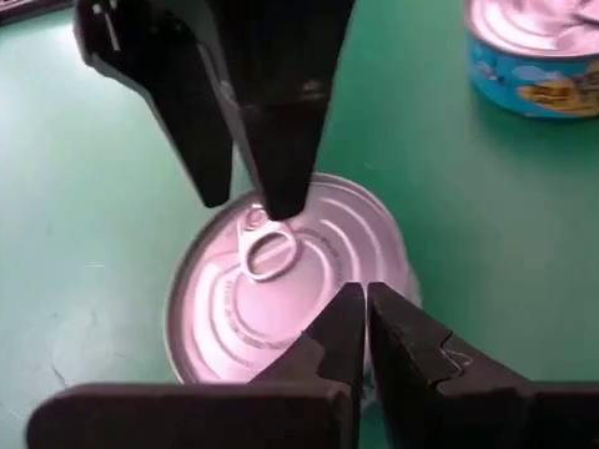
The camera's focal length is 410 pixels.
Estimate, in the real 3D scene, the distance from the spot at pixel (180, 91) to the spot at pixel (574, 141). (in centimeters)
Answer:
15.9
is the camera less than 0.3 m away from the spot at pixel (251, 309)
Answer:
yes
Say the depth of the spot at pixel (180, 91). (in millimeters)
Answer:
171
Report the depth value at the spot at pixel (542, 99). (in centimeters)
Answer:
14.9
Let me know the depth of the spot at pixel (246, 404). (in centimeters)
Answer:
3.5
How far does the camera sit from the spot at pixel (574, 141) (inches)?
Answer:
5.9
